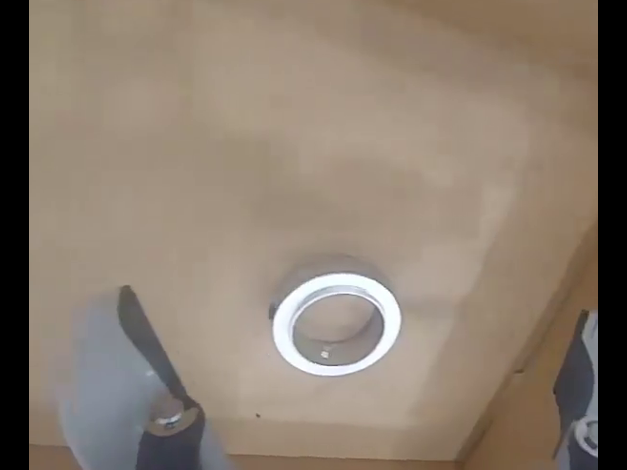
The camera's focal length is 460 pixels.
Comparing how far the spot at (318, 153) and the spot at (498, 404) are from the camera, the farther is the spot at (498, 404).
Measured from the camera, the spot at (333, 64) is 149 mm away.
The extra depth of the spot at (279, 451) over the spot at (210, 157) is 59 mm.
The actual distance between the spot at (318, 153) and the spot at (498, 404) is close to 154 mm.
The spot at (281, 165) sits 161 mm from the camera.
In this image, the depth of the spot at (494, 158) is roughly 164 mm.
